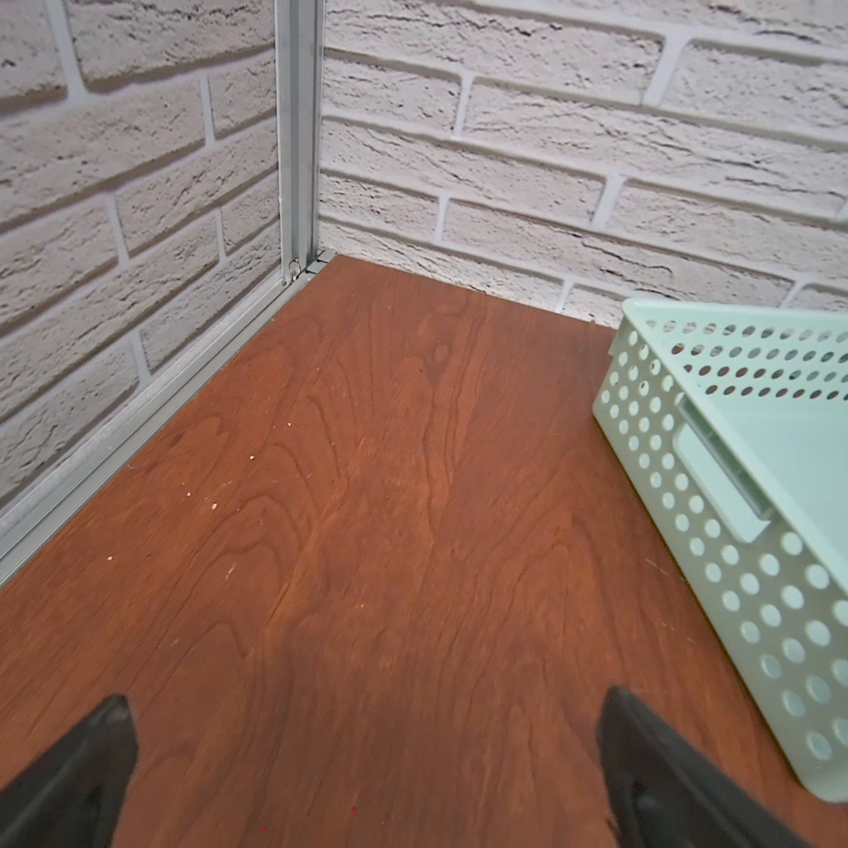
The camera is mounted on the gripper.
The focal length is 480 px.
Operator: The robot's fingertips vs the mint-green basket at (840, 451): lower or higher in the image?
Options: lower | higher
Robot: lower
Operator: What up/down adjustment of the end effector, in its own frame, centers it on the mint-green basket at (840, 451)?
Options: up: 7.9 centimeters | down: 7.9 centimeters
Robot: down: 7.9 centimeters
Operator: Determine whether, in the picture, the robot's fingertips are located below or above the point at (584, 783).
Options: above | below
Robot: above
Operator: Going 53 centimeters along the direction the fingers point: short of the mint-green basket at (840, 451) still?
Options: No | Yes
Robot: No
